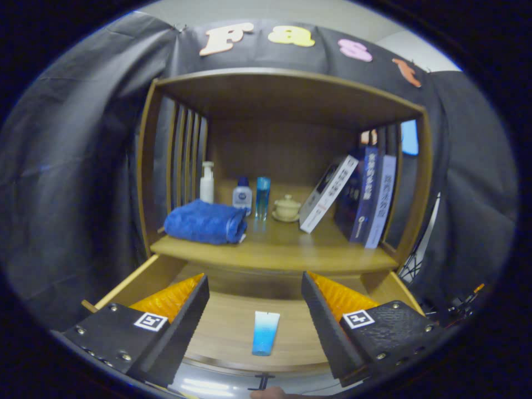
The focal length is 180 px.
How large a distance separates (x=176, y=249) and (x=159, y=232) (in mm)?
65

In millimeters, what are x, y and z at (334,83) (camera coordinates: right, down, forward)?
(124, -234, 238)

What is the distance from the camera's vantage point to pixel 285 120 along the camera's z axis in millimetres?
555

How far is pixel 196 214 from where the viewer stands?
14.61 inches

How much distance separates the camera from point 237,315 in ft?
0.904

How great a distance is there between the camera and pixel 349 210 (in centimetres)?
44.7

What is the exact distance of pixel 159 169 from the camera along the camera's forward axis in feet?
2.106

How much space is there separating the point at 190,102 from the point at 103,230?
0.626 m

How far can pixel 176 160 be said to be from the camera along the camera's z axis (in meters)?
0.388

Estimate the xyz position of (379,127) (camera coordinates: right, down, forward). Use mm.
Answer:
(334, -244, 416)

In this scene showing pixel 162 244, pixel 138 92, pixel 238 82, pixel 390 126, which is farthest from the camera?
pixel 138 92

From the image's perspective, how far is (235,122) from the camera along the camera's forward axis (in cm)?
57.6

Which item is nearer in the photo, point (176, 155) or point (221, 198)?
point (176, 155)

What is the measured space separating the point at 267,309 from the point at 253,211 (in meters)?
0.364

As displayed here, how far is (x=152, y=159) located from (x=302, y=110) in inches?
15.30

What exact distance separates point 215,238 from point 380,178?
1.277ft

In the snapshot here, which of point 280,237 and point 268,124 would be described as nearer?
point 280,237

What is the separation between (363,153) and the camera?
1.260ft

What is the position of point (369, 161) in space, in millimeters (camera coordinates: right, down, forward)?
(246, -105, 371)

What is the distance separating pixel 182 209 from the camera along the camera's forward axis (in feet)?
1.259

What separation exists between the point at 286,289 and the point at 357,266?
0.585 ft

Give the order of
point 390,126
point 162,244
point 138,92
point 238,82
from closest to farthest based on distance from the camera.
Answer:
point 238,82
point 162,244
point 390,126
point 138,92
